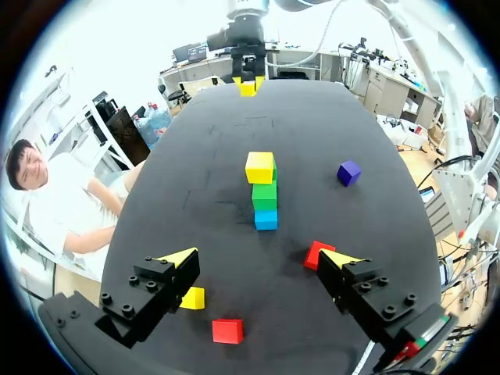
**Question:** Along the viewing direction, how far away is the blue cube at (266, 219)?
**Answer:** 21.7 cm

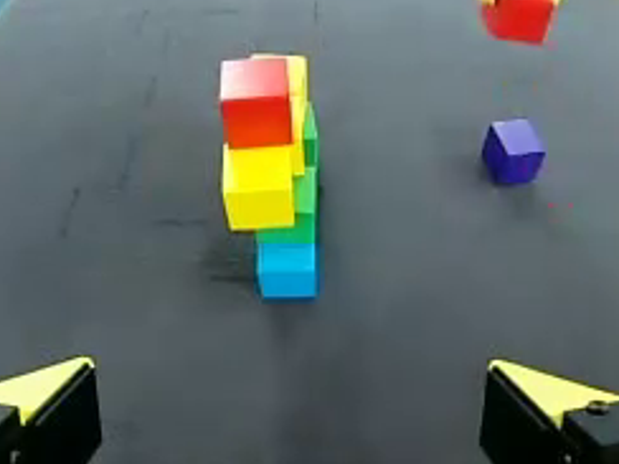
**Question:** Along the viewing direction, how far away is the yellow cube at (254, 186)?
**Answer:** 23.1 cm

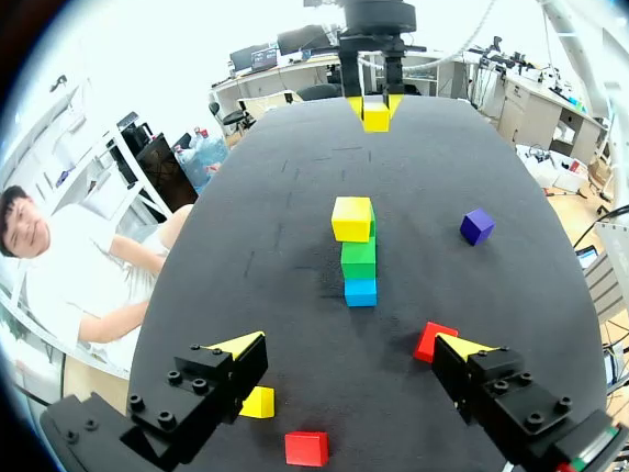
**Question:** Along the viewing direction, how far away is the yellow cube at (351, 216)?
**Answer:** 19.2 cm

